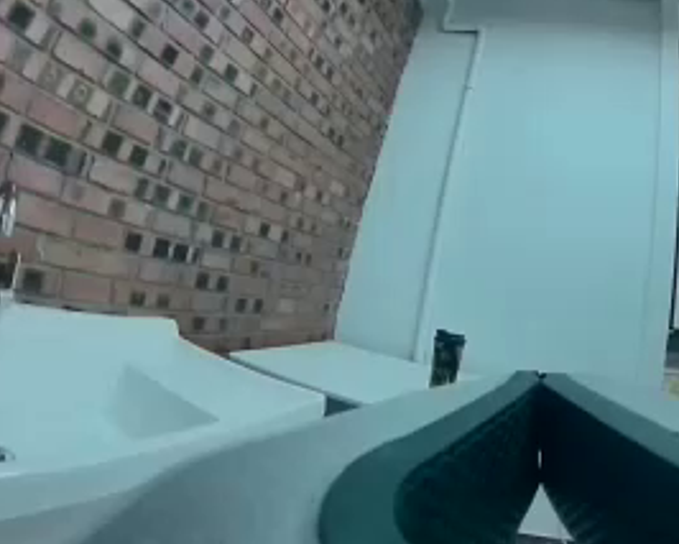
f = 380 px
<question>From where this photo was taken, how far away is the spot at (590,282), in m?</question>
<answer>1.250 m</answer>
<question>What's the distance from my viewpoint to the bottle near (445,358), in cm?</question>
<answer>102.1 cm</answer>
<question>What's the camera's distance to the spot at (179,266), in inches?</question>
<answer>42.6 in</answer>
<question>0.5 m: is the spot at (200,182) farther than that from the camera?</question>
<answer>yes</answer>
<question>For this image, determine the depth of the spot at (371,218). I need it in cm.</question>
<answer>176.5 cm</answer>
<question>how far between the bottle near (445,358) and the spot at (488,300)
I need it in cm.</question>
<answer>54.1 cm</answer>
